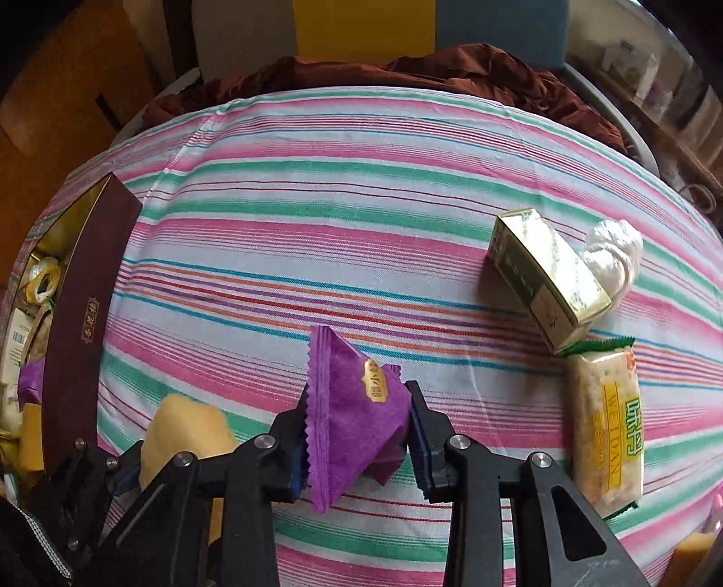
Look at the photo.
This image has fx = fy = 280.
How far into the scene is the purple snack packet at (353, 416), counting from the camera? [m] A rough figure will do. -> 0.08 metres
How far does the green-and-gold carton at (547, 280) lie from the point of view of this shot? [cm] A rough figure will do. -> 10 centimetres
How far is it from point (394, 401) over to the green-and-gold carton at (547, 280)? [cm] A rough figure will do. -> 9 centimetres
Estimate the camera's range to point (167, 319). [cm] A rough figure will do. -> 15 centimetres
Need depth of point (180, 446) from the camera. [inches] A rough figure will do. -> 3 inches
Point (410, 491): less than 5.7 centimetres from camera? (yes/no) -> no
